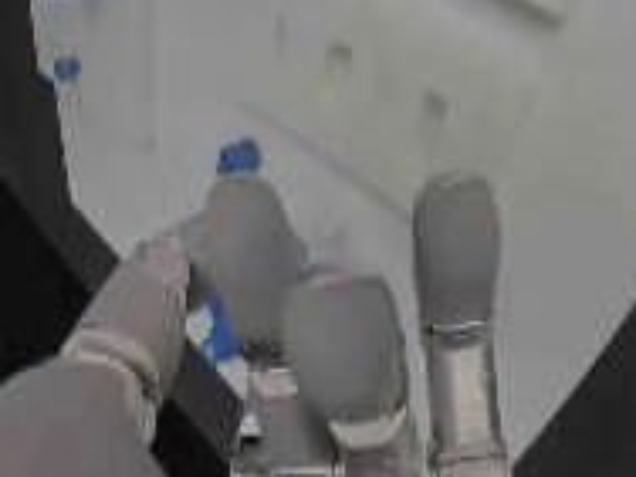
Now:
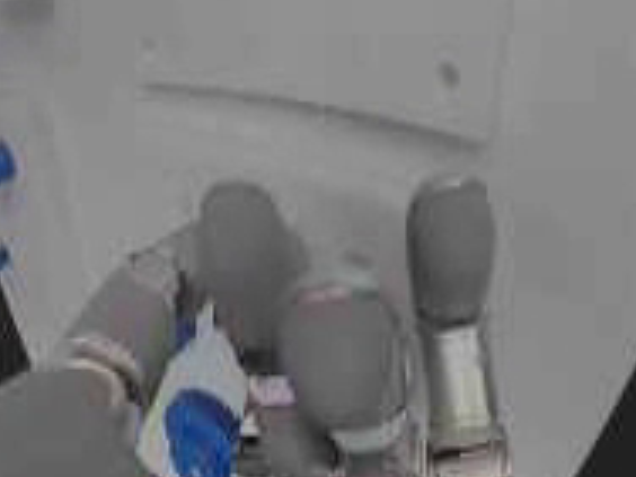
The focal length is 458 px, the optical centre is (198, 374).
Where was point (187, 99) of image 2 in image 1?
out of view
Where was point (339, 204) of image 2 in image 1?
[425, 48]
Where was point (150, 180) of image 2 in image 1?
[247, 2]
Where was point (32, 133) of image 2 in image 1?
out of view
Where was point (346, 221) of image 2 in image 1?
[428, 64]
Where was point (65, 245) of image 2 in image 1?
[145, 56]
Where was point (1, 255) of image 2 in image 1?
[71, 66]
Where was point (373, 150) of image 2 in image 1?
[463, 9]
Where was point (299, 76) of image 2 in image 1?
out of view
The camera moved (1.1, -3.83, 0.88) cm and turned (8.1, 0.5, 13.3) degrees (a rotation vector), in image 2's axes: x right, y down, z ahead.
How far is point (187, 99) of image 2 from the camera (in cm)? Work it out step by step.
Match in image 1: out of view, so can't triangulate
Depth by eye ≈ 13.6 cm
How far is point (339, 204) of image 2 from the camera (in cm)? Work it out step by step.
Match in image 1: (425, 48)
Lens distortion: too large to triangulate
Depth by eye ≈ 11.7 cm
